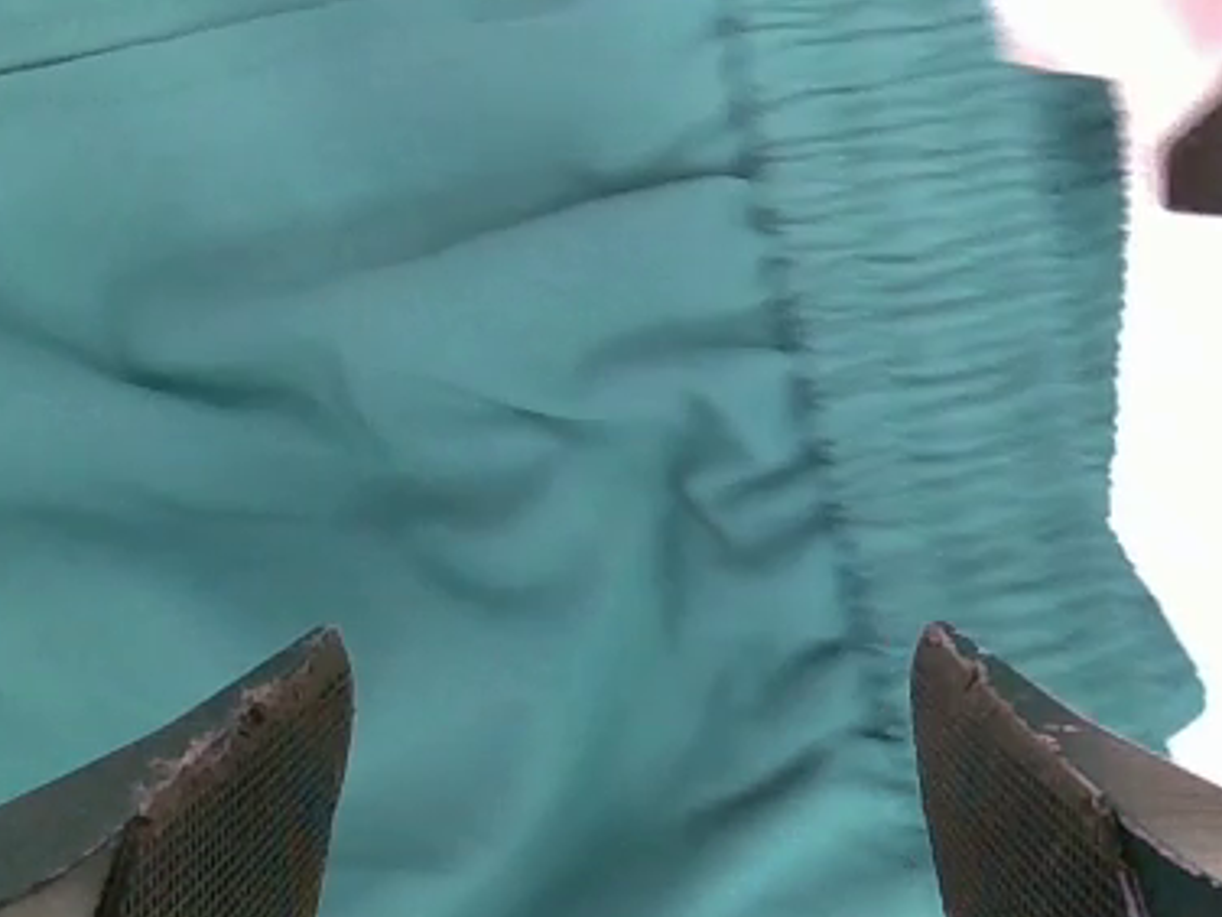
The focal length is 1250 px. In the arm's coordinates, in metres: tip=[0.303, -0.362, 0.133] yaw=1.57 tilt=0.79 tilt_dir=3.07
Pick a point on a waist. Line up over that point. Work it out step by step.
Waist: at (924, 297)
Spot straight below the gripper: (581, 563)
Error right in the picture: about 0.065 m
Error up in the picture: about 0.050 m
Picture right, in the arm's axes = (cos(yaw), sin(yaw)) = (cos(1.57), sin(1.57)) = (0.001, 1.000)
Picture up, in the arm's axes = (-sin(yaw), cos(yaw)) = (-1.000, 0.001)
Move = error right * picture right + error up * picture up = 0.065 * (0.001, 1.000) + 0.050 * (-1.000, 0.001) = (-0.050, 0.065) m
Target = tip + move = (0.303, -0.362) + (-0.050, 0.065) = (0.253, -0.297) m
Length of the move = sqrt((-0.050)^2 + 0.065^2) = 0.082 m
Already lined up (within 0.02 m)? 0.082 >= 0.02, so no
